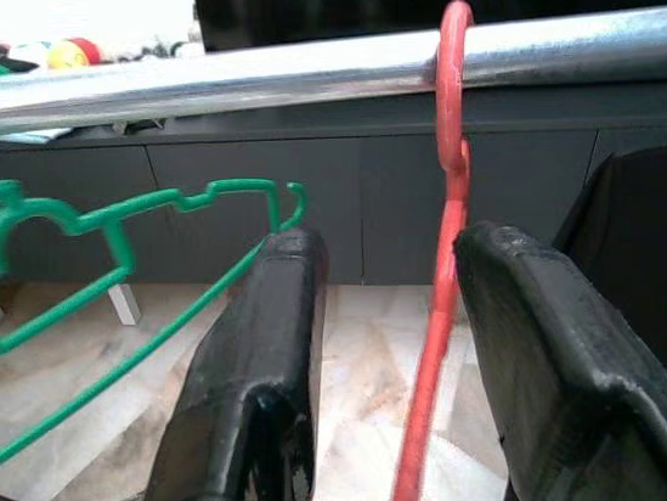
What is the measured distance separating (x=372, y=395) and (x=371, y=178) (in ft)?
1.597

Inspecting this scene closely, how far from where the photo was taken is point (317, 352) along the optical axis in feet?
0.228

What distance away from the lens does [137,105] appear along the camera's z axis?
0.600 feet

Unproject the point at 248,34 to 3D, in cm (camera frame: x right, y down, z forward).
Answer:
(-17.2, -43.5, 97.9)

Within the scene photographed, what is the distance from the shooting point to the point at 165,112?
18.6 cm

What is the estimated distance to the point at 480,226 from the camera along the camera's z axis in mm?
89

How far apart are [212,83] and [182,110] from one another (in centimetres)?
1.6

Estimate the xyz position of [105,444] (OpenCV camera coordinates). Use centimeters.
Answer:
(-48.1, 40.8, 101.3)

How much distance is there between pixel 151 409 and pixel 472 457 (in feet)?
2.251

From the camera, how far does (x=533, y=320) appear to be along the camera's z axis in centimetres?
6.6

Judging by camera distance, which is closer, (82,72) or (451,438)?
(82,72)

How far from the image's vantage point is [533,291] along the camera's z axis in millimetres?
68

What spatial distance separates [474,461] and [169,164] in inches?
30.93

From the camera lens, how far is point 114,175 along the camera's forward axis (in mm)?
879

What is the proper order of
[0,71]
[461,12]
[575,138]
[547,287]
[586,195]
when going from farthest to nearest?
1. [575,138]
2. [586,195]
3. [0,71]
4. [461,12]
5. [547,287]

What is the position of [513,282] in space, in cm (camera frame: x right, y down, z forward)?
(2.6, 0.5, 7.2)

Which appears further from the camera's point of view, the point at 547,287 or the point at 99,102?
the point at 99,102

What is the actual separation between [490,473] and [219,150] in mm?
763

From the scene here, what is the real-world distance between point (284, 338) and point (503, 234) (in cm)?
4.4

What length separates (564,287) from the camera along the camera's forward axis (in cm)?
6.9

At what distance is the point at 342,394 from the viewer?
42.15 inches

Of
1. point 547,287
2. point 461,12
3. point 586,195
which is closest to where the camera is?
point 547,287
